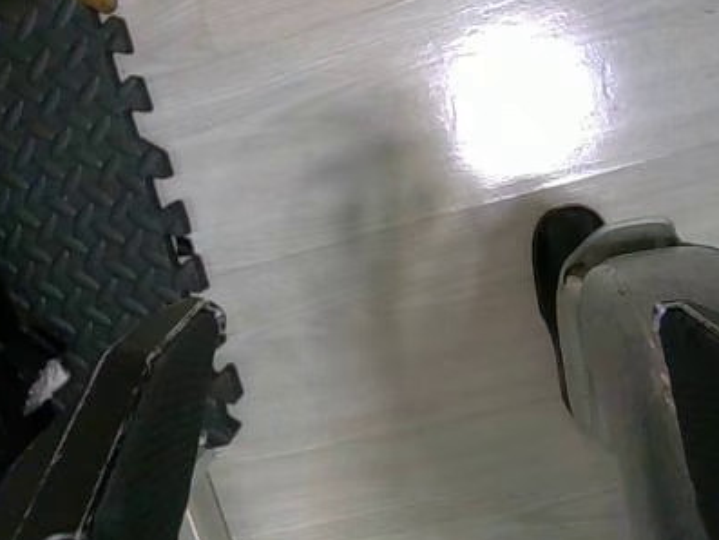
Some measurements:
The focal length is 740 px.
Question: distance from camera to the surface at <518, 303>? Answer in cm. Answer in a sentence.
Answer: The z-distance from the camera to the surface at <518, 303> is 63.2 centimeters.

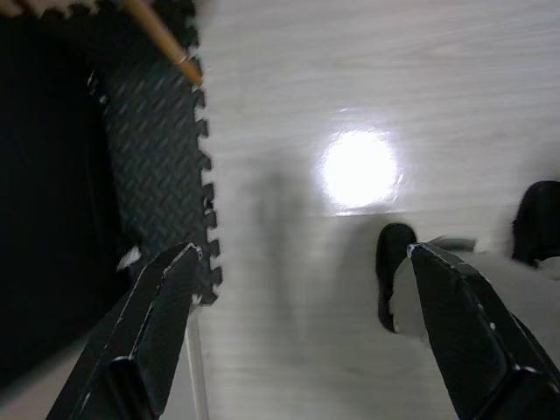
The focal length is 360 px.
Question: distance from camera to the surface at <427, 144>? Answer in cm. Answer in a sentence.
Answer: The z-distance from the camera to the surface at <427, 144> is 58.8 centimeters.

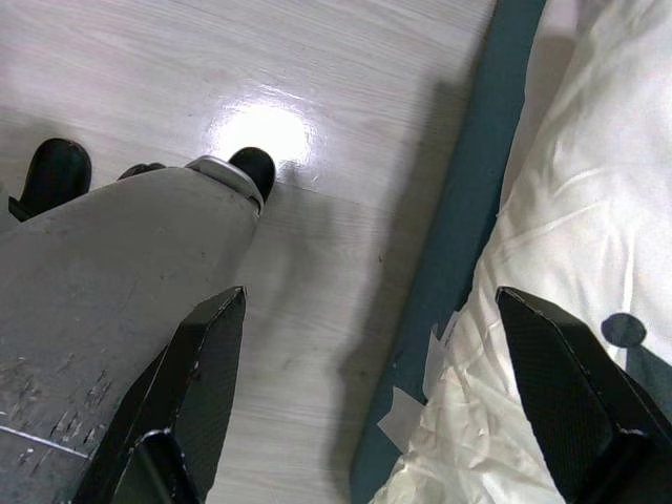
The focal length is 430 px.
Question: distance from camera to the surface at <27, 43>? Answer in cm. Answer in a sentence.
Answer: The z-distance from the camera to the surface at <27, 43> is 52.0 centimeters.

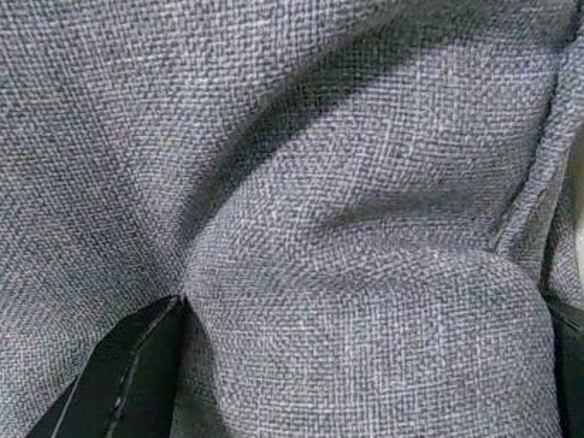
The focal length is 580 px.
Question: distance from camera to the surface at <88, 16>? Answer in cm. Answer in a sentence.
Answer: The z-distance from the camera to the surface at <88, 16> is 7.6 centimeters.

